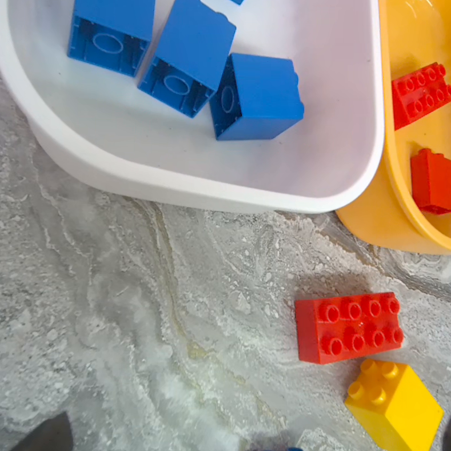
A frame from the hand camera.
(1) Which of the two gets the larger horizontal pixel coordinate, the small blue brick @ (199, 32) or the small red lego @ (431, 168)?
Solution: the small red lego
(2) In a horizontally flipped copy of this photo, which side would the small blue brick @ (199, 32) be on compared with the small red lego @ (431, 168), right or left?
Solution: right
(3) Sorting the small blue brick @ (199, 32) and the small red lego @ (431, 168) by pixel row counted from the top, largest first, which ends up first in the list: the small blue brick @ (199, 32) or the small red lego @ (431, 168)?
Solution: the small red lego
